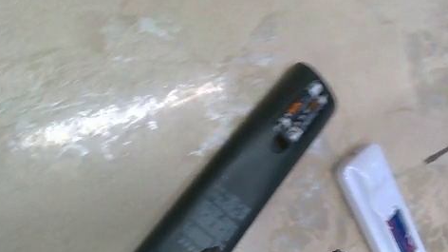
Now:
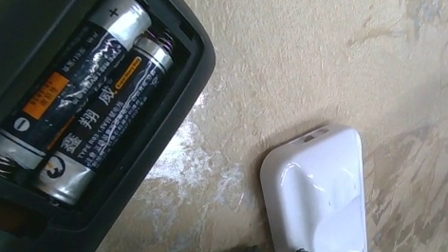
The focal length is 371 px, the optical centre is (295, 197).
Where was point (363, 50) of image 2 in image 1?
[396, 116]
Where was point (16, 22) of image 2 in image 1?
[290, 87]
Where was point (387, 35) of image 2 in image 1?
[409, 111]
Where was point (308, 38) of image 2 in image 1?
[370, 107]
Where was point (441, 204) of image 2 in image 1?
out of view
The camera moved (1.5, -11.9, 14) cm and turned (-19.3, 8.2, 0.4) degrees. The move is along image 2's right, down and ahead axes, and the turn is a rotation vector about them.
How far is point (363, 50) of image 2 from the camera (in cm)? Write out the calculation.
Match in image 1: (396, 116)
Lens distortion: small
Corrected for the turn = (396, 116) rotated by (19.3, -8.2, -0.4) degrees = (349, -27)
Disparity in y = -27 - 50 = -77 px
Pixels from centre = -27 - 197 = -224 px
Depth = (focal length × move down - pixels from centre × move ahead) / disparity = (371 × (-11.9) - (-224) × 14) / (-77) = (-4414.9 - (-3136)) / (-77) = -1278.9 / (-77) = 16.6 cm
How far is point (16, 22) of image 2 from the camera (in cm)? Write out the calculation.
Match in image 1: (290, 87)
Lens distortion: small
Corrected for the turn = (290, 87) rotated by (19.3, -8.2, -0.4) degrees = (229, -74)
Disparity in x = 229 - 16 = 213 px
Pixels from centre = 229 - 295 = -66 px
Depth = (focal length × move right - pixels from centre × move ahead) / disparity = (371 × 1.5 - (-66) × 14) / 213 = (556.5 - (-924)) / 213 = 1480.5 / 213 = 7.0 cm
